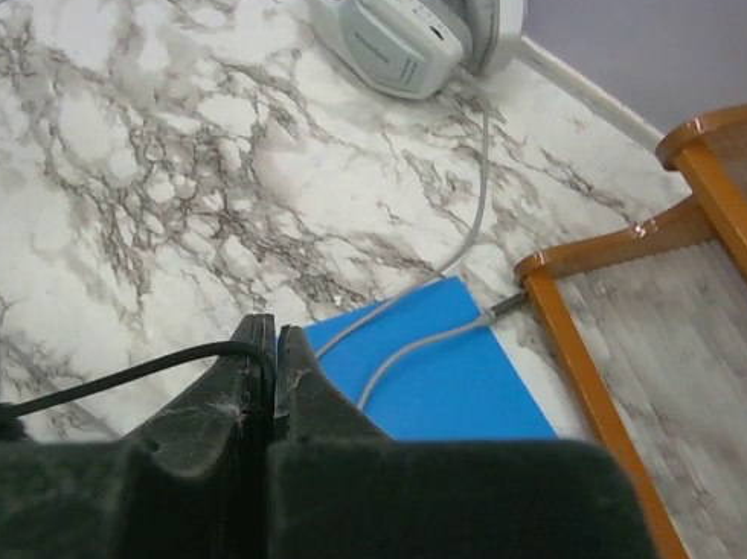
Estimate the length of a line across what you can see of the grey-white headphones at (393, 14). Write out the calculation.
Actual size ≈ 18.2 cm
Edges: (313, 14), (525, 14)
Apparent size = 525 - 313 = 212 px
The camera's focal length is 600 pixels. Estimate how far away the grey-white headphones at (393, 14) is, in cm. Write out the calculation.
Distance = focal length * actual size / apparent size = 600 * 18.2 / 212 = 51.5 cm
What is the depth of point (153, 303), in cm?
44.8
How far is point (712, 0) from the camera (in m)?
0.443
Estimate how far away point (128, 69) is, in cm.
55.5
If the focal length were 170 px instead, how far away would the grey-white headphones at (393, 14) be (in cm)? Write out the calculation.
Distance = focal length * actual size / apparent size = 170 * 18.2 / 212 = 14.6 cm
